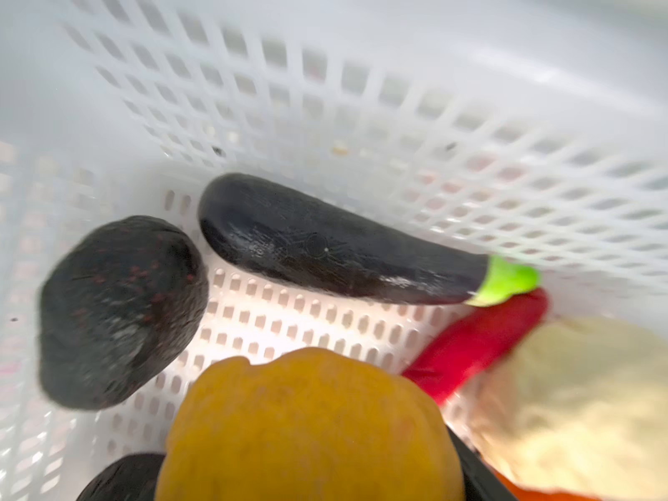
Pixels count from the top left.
(1) To list the red chili at <474, 341> ahead of the dark eggplant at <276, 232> when naming things across the image from one edge to the other, which edge, right or left, do you begin at?
Solution: Right
(2) Sweeping a sheet leftward across the whole view, which ends up covered last: the red chili at <474, 341> or the dark eggplant?
Solution: The dark eggplant
